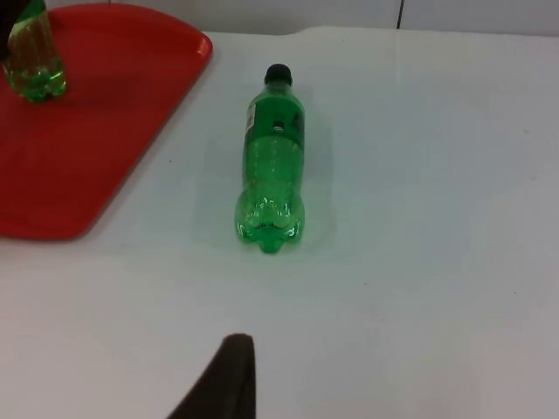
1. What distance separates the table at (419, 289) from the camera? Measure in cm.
45.6 centimeters
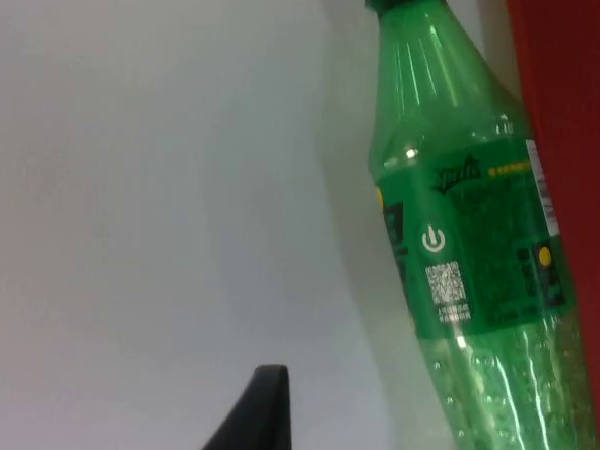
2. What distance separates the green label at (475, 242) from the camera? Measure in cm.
20.5 centimeters
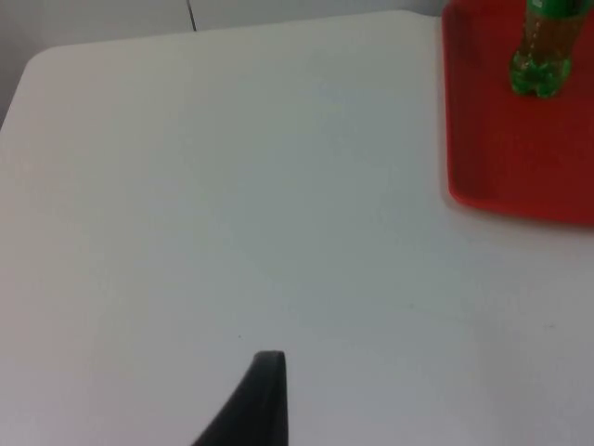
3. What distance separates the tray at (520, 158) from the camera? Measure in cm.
55.0 centimeters
